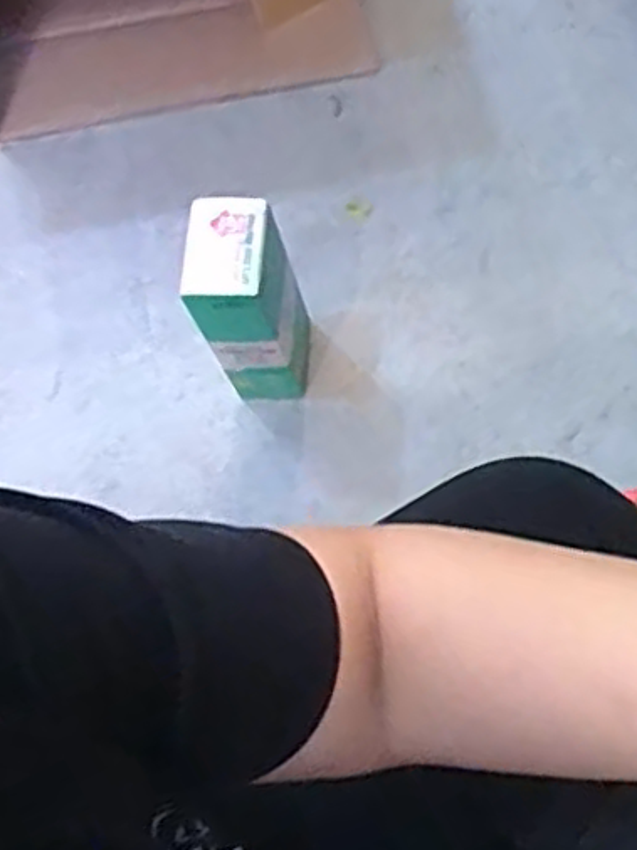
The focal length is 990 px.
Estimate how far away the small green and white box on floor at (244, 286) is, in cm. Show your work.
Edge pixels: (206, 196), (276, 399)
Actual span ≈ 15.5 cm
Span in pixels = sqrt((276 - 206)^2 + (399 - 196)^2) = 215 px
Depth = focal length * actual span / span in pixels = 990 * 15.5 / 215 = 71.4 cm
